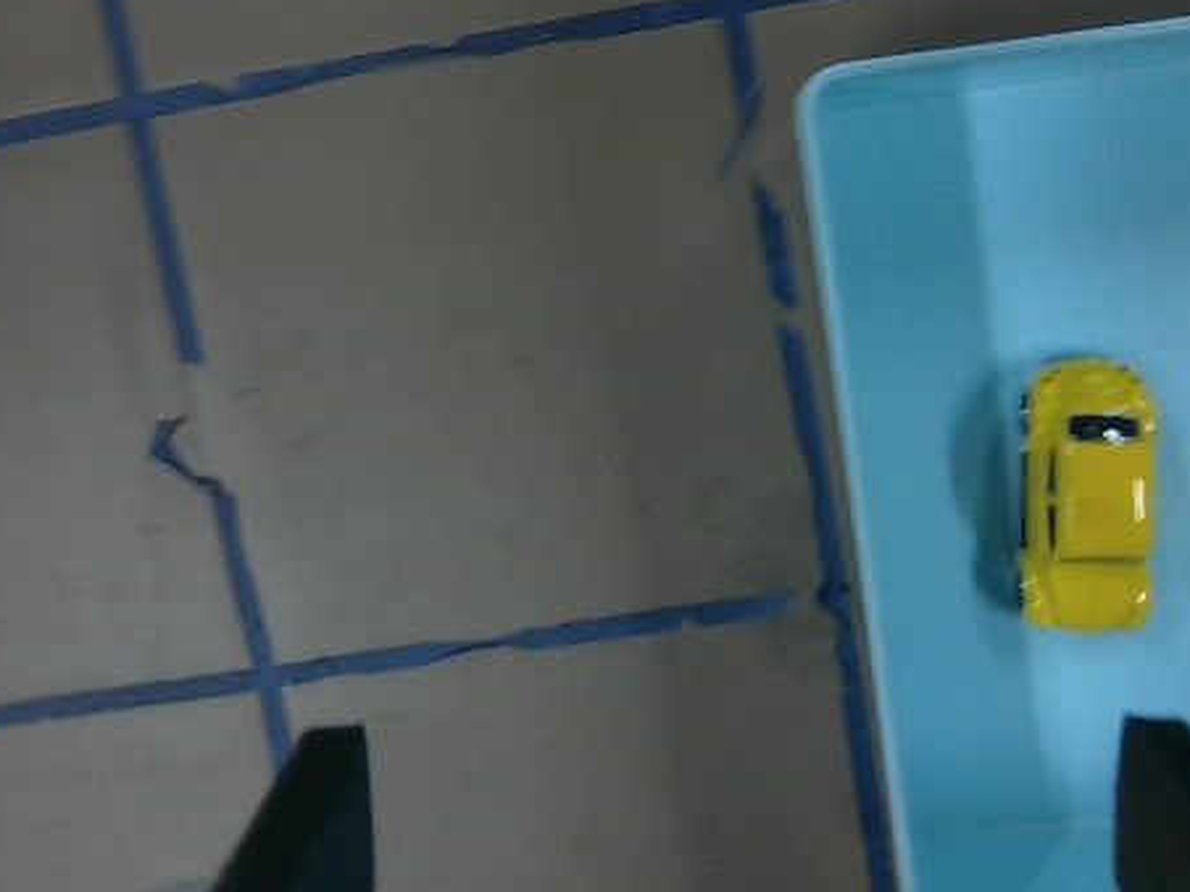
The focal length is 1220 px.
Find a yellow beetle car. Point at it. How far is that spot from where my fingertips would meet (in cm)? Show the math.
Where the fingertips would meet: pixel (737, 756), depth ≈ 16.0 cm
Yellow beetle car: pixel (1093, 419), depth ≈ 44.3 cm
Ahead = object depth − fingertip depth = 44.3 − 16.0 = 28.3 cm
Right of the fingertips ≈ 14.9 cm
Down from the fingertips ≈ -1.6 cm
Distance = √(ahead² + right² + down²) = √(28.3² + 14.9² + (-1.6)²) = 32.0 cm
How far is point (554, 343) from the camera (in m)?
0.481
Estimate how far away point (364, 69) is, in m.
0.470
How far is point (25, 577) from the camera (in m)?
0.504
